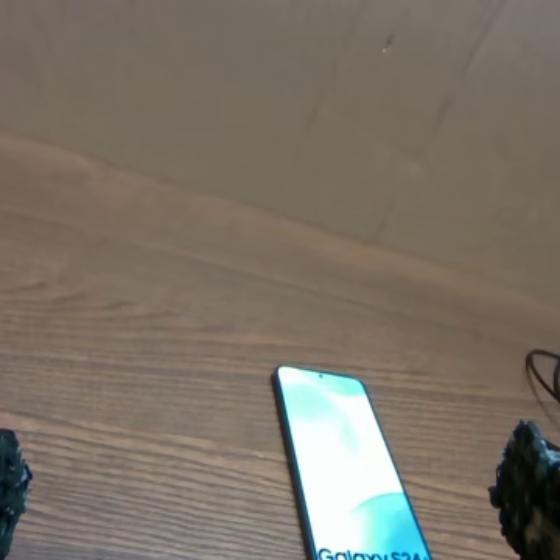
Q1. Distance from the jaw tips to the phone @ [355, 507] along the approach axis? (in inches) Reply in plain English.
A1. The along-axis distance from the fingertips to the phone @ [355, 507] works out to 5.3 in.

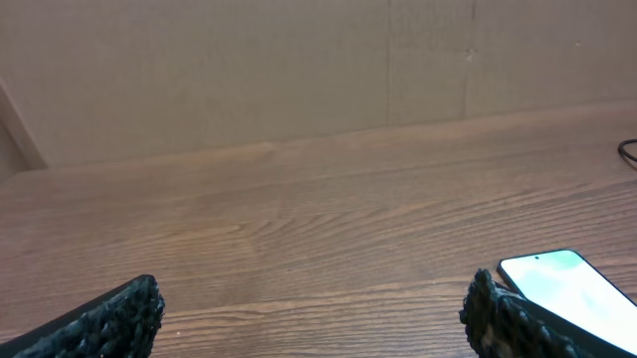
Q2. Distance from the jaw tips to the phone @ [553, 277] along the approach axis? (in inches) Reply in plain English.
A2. The along-axis distance from the fingertips to the phone @ [553, 277] works out to 5.6 in.

